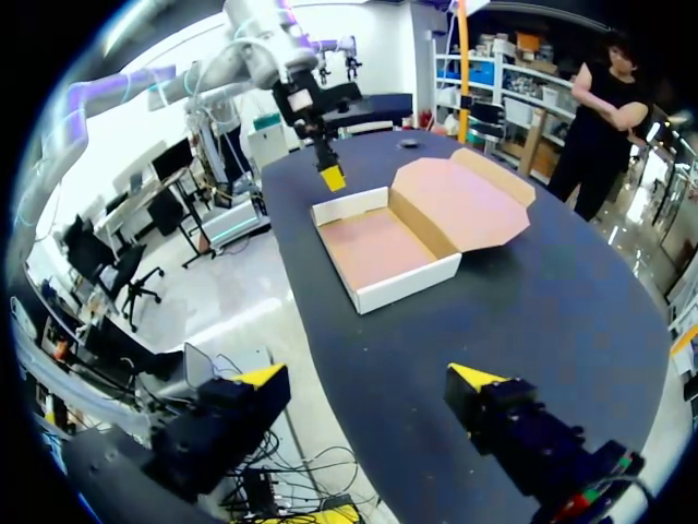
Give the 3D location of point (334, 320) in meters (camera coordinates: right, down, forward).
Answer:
(-0.036, 0.048, 0.270)

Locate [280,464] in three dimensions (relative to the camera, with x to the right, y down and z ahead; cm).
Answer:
(-32.0, 70.4, 61.8)

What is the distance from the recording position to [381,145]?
0.671m

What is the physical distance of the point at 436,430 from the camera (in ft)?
0.584

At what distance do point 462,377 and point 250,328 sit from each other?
1.262 m

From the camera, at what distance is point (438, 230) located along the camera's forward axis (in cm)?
30.1

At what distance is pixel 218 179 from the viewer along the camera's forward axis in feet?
4.762

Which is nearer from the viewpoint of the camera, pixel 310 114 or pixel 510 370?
pixel 510 370

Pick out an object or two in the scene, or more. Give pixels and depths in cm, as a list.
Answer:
- box [382,246]: 34.1 cm

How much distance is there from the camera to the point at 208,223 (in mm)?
1369

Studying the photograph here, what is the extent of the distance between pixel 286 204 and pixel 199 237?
6.509 feet

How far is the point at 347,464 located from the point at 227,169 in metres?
2.223

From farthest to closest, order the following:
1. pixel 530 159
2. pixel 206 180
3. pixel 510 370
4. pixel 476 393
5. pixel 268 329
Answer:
1. pixel 530 159
2. pixel 206 180
3. pixel 268 329
4. pixel 510 370
5. pixel 476 393

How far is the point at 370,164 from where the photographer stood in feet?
1.844

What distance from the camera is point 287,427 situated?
0.730 metres

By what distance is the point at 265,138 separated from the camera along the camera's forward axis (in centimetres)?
216.1

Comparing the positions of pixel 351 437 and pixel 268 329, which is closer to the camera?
pixel 351 437

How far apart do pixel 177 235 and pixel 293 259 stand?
8.757 feet
